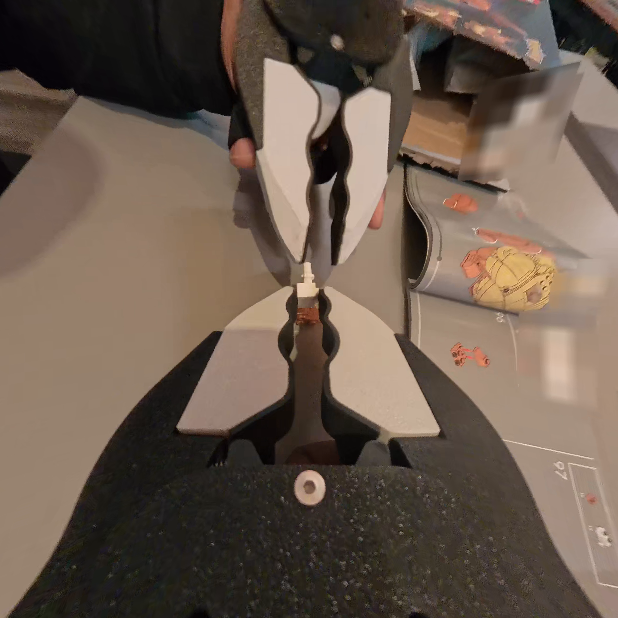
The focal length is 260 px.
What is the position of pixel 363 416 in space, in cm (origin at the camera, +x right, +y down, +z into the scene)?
(1.4, 2.8, 6.7)

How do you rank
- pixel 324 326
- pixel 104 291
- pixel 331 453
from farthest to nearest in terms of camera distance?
1. pixel 104 291
2. pixel 331 453
3. pixel 324 326

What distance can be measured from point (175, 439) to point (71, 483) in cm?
11.4

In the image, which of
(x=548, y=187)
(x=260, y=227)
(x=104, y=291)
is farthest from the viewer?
(x=548, y=187)

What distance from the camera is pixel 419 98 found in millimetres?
334

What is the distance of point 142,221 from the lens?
19.2 cm

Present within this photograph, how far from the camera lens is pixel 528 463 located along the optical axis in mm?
155

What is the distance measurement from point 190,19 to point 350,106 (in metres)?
0.161

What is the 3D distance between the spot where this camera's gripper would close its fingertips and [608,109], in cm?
63.8

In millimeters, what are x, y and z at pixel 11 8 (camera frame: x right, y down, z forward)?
(-224, -226, 195)

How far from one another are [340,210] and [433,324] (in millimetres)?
105

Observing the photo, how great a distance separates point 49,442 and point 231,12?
0.834ft

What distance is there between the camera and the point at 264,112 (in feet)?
0.395

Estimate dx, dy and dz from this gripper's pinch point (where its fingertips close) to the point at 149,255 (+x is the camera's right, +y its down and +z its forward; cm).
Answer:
(-11.1, -2.8, 3.7)

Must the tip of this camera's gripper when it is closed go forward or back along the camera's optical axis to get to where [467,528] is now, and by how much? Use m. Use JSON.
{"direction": "back", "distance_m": 0.099}

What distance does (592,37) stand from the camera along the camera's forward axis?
1.518m

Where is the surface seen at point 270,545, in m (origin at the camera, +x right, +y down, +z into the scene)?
(-0.006, 0.039, 0.043)

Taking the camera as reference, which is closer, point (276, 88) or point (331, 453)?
point (276, 88)

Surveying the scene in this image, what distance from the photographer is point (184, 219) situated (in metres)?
0.199

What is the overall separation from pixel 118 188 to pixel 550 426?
13.78 inches

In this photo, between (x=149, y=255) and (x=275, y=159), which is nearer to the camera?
(x=275, y=159)

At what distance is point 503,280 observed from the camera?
17.5cm

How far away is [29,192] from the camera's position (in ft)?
0.617

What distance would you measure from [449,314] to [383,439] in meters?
0.154

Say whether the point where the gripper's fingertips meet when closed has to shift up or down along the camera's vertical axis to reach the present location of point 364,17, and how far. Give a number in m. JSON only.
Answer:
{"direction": "up", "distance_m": 0.134}

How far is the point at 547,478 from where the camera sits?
15.3 centimetres

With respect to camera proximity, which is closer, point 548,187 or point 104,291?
point 104,291
